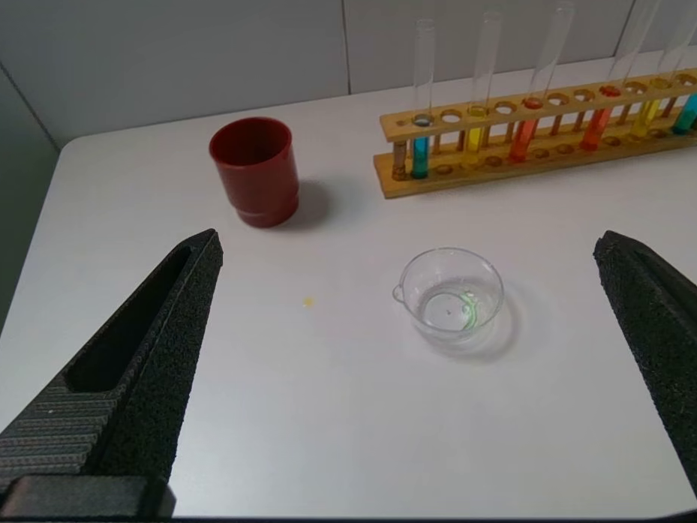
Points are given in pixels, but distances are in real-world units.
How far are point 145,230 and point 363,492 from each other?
1.144 feet

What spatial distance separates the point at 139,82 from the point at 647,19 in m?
0.688

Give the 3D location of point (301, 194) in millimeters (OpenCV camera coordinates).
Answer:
(-51, -74, 541)

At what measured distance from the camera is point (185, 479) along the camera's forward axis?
0.368m

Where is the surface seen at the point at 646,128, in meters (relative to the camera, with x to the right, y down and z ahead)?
(0.344, -0.153, 0.538)

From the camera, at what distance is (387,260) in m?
0.477

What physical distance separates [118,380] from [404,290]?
34.0 centimetres

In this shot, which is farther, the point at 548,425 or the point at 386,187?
the point at 386,187

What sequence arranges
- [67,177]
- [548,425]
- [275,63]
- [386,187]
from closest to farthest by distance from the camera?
[548,425], [386,187], [67,177], [275,63]

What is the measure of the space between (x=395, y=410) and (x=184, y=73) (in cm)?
49.7

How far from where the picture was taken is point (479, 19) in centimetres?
62.6

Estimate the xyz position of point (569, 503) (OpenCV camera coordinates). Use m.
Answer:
(0.156, 0.171, 0.334)

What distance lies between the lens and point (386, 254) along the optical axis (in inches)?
18.95

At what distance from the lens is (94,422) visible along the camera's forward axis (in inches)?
2.83

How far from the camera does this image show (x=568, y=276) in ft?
1.473

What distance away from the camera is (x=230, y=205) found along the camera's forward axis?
0.538 meters

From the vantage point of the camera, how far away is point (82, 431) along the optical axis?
71 mm

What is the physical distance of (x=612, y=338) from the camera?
0.407 m

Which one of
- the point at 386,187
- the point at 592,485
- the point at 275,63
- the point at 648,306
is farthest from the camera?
the point at 275,63

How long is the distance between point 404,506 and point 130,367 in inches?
12.33

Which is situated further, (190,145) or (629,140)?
(190,145)

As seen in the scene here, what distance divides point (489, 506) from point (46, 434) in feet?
1.108

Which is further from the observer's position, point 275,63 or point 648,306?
point 275,63
